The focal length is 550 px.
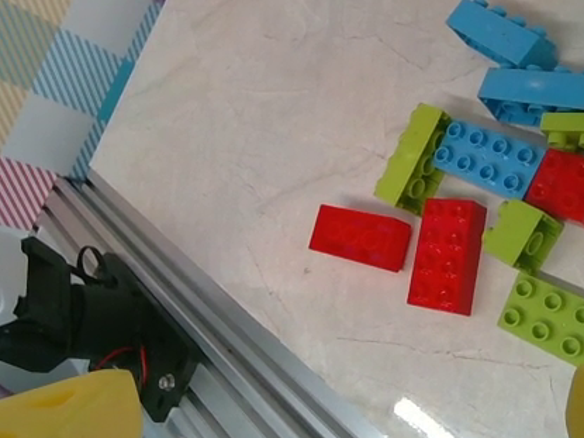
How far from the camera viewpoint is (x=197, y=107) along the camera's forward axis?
56.2 centimetres

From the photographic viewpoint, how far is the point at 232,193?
48.7 centimetres

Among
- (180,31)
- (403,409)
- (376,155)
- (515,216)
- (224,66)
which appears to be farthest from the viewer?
(180,31)

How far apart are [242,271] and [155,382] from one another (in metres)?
0.121

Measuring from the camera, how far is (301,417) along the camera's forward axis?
0.380m

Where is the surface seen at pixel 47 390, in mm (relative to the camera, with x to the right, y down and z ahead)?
(-36, 25, 87)

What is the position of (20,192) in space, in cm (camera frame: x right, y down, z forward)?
(-34.7, -3.6, 73.9)

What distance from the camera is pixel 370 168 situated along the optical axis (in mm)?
385

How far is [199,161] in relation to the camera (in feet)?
1.764

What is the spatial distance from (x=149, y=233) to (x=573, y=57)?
0.418m

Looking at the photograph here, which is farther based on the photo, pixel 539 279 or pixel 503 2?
pixel 503 2

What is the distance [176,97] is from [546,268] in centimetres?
43.4

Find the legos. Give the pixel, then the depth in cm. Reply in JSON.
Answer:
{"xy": [490, 157], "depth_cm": 30.2}

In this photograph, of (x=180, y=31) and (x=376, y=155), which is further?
(x=180, y=31)

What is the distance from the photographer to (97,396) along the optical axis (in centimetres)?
8.4

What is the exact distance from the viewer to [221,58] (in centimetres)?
55.6

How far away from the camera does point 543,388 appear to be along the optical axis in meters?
0.271

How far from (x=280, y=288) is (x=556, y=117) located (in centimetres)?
23.2
